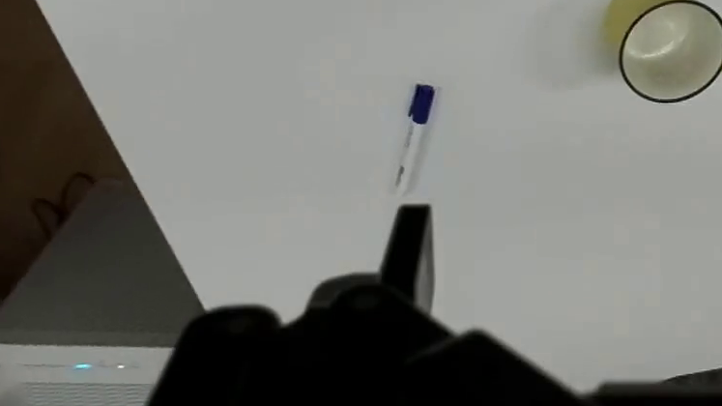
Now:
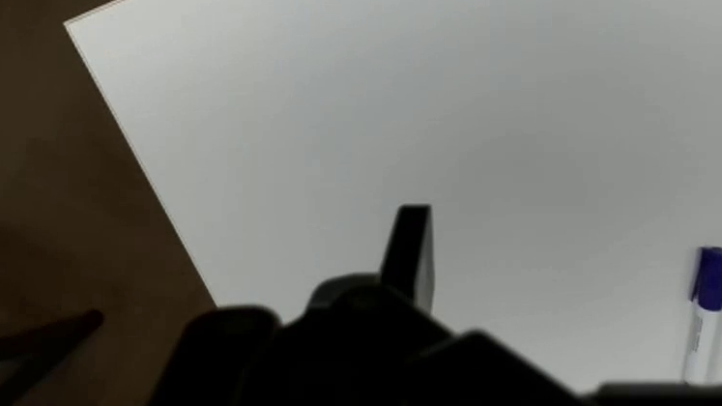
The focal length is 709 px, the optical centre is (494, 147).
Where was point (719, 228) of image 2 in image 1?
[430, 74]
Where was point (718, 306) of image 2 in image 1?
[424, 121]
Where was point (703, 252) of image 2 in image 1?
[417, 88]
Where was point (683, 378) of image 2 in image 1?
[400, 164]
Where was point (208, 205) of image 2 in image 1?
[76, 10]
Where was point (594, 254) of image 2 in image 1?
[349, 80]
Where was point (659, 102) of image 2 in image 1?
out of view
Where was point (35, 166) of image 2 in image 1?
out of view
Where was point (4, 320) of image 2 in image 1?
out of view
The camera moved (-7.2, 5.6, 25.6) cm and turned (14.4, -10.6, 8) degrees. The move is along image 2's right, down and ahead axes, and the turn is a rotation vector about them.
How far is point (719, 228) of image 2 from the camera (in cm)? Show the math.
In image 1: (430, 74)
Lens distortion: small
With the camera's turn undone = (430, 74) rotated by (-14.4, 10.6, -8) degrees = (565, 254)
Shift in x = 565 − 719 = -154 px
Pixels from centre = 565 − 494 = 71 px
Depth = (focal length × move right − pixels from centre × move ahead) / shift = (709 × (-7.2) − 71 × 25.6) / (-154) = (-5104.8 − 1817.6) / (-154) = -6922.4 / (-154) = 45.0 cm
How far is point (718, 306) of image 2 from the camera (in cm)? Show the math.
In image 1: (424, 121)
Lens distortion: small
With the camera's turn undone = (424, 121) rotated by (-14.4, 10.6, -8) degrees = (565, 302)
Shift in x = 565 − 718 = -153 px
Pixels from centre = 565 − 494 = 71 px
Depth = (focal length × move right − pixels from centre × move ahead) / shift = (709 × (-7.2) − 71 × 25.6) / (-153) = (-5104.8 − 1817.6) / (-153) = -6922.4 / (-153) = 45.2 cm
